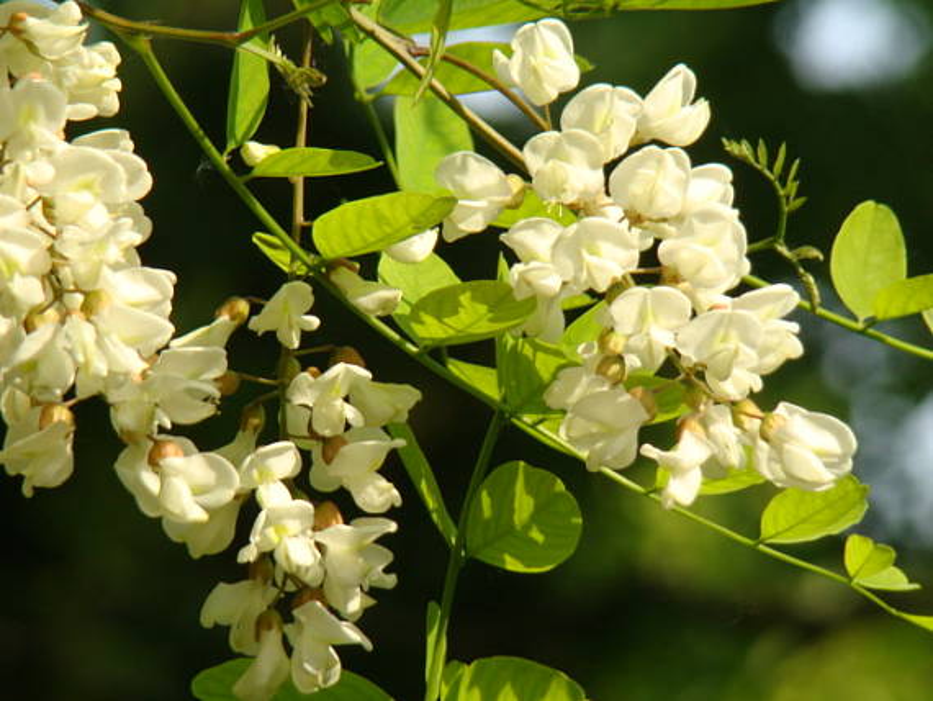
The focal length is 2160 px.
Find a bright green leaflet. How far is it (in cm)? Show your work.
Position in the image: (377, 223)
Edge pixels: (315, 239), (455, 200)
Span in the image = √((455 − 315)² + (239 − 200)²) = 145 px
Real span ≈ 3.0 cm
Depth = focal length × real span ÷ span in the image = 2160 × 3.0 ÷ 145 = 44.7 cm
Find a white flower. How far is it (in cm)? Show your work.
Position in the image: (356, 562)
Edge pixels: (344, 615), (365, 518)
Span in the image = √((365 − 344)² + (615 − 518)²) = 99 px
Real span ≈ 2.0 cm
Depth = focal length × real span ÷ span in the image = 2160 × 2.0 ÷ 99 = 43.6 cm
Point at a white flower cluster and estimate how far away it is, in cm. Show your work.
Position in the image: (676, 272)
Edge pixels: (513, 40), (781, 485)
Span in the image = √((781 − 513)² + (485 − 40)²) = 519 px
Real span ≈ 10.4 cm
Depth = focal length × real span ÷ span in the image = 2160 × 10.4 ÷ 519 = 43.3 cm
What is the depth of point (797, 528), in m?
0.508
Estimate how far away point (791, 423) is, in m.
0.432
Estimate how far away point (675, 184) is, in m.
0.430
